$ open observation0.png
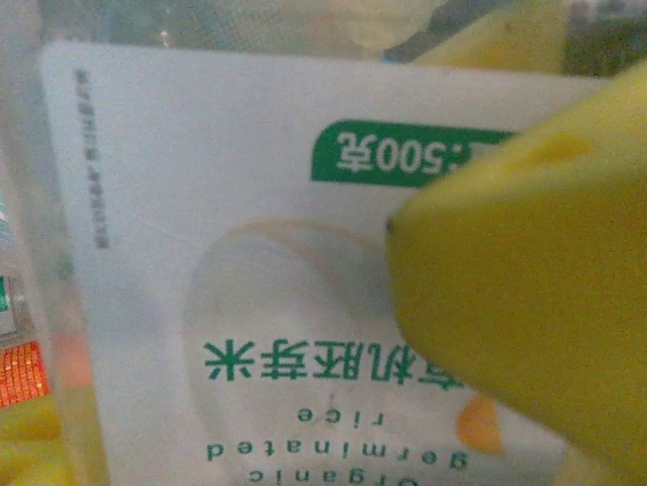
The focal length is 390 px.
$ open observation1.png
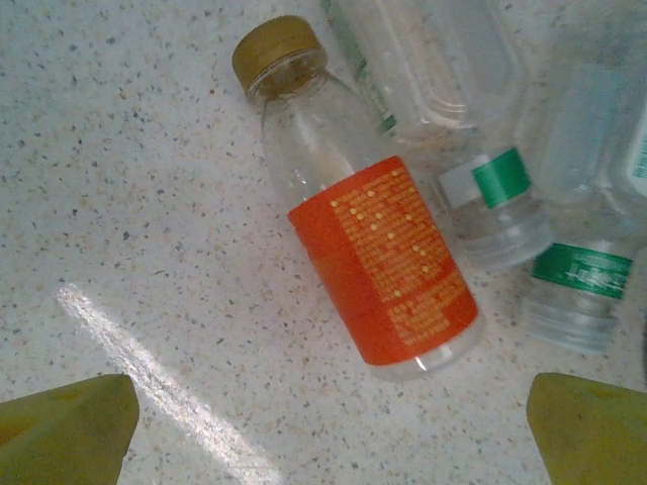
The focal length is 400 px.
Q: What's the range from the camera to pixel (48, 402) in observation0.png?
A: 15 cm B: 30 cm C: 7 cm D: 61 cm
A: C
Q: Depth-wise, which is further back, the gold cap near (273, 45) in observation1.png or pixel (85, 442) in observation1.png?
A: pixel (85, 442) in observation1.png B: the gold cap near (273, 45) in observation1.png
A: B
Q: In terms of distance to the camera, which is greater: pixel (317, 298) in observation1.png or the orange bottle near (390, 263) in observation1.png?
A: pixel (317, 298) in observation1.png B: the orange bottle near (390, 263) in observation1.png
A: A
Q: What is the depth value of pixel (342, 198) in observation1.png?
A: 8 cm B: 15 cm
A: B
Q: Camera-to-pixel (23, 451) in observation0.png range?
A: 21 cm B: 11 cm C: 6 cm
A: C
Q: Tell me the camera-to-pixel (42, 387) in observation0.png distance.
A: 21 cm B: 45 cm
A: A
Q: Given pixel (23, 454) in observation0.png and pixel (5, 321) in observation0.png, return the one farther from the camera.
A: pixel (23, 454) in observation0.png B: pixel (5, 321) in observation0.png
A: B
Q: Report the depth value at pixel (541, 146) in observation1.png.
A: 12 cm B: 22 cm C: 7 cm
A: B
